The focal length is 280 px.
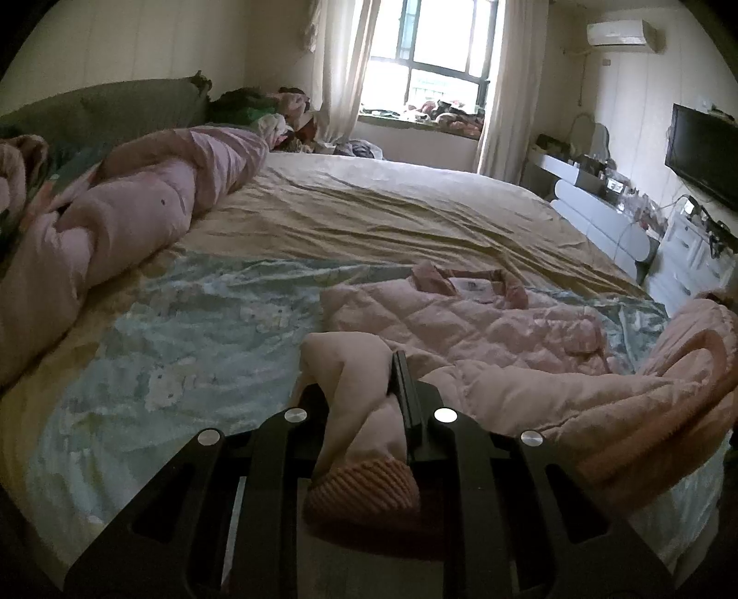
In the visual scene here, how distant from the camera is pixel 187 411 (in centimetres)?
28.8

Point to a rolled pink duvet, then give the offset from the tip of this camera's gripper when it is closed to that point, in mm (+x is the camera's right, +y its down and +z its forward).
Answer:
(139, 221), offset (-498, -190, 323)

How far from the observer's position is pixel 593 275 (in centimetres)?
68.6

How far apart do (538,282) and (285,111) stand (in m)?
1.911

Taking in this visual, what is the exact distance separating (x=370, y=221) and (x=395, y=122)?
6.991 feet

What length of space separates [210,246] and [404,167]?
1.157 meters

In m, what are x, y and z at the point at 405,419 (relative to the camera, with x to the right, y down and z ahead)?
(0.011, 0.037, 0.078)

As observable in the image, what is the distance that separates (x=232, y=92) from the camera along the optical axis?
1.382 meters

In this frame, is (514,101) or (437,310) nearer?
(437,310)

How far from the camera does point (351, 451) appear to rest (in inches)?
2.64

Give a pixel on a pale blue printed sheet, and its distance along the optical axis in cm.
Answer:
(194,332), 40.0 cm

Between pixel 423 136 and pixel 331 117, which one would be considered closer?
pixel 331 117

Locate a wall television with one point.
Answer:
[701, 152]

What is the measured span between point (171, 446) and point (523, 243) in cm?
95.9

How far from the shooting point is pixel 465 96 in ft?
8.479

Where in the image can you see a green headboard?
(116, 106)

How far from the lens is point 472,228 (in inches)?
31.86

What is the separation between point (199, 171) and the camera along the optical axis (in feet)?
2.158

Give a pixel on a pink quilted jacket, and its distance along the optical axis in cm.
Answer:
(461, 323), 36.6 cm

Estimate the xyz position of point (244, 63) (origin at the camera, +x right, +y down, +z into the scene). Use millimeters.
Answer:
(-1205, -2228, 1876)

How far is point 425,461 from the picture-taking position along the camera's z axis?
64 millimetres

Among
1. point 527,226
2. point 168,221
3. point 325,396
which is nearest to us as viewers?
point 325,396
